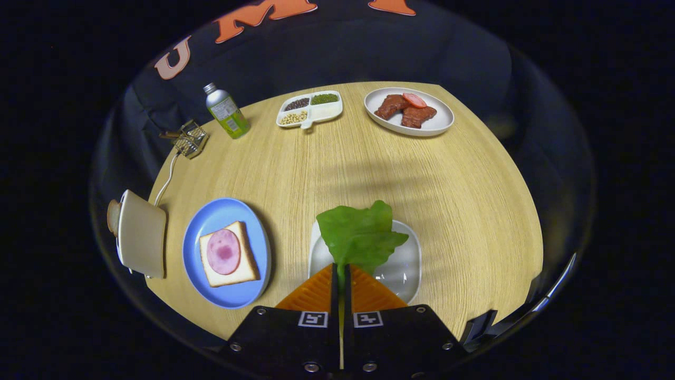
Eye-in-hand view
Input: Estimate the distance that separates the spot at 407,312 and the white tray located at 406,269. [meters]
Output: Approximately 0.133 m
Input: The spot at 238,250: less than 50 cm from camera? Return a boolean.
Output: True
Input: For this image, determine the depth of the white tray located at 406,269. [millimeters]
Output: Approximately 184 mm
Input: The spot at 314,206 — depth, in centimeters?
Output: Approximately 25.2 cm
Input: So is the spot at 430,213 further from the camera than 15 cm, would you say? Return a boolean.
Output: True
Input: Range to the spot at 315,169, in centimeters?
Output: Approximately 28.2 cm
